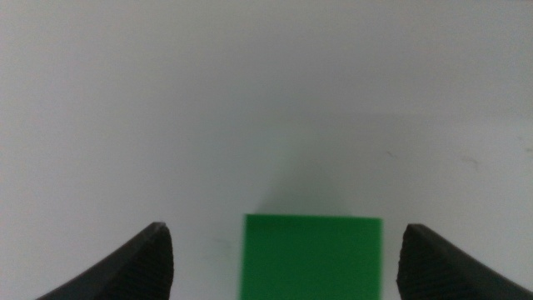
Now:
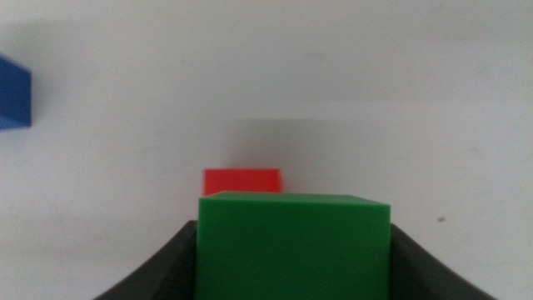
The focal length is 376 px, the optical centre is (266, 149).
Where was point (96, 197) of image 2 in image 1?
out of view
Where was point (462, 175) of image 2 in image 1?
out of view
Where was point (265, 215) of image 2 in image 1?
moved
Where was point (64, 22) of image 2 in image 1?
out of view
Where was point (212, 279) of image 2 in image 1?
moved
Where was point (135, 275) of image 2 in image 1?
on the gripper
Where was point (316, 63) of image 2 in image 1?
out of view
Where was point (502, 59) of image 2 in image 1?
out of view
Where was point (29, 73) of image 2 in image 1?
out of view
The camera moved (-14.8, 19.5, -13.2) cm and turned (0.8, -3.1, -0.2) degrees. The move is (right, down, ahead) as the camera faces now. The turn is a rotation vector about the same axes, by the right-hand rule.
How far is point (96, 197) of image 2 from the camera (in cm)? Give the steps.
Same point in image 1: out of view, so can't triangulate
Depth ≈ 30.3 cm
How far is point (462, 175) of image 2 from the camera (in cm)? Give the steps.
Same point in image 1: out of view, so can't triangulate
Depth ≈ 29.6 cm
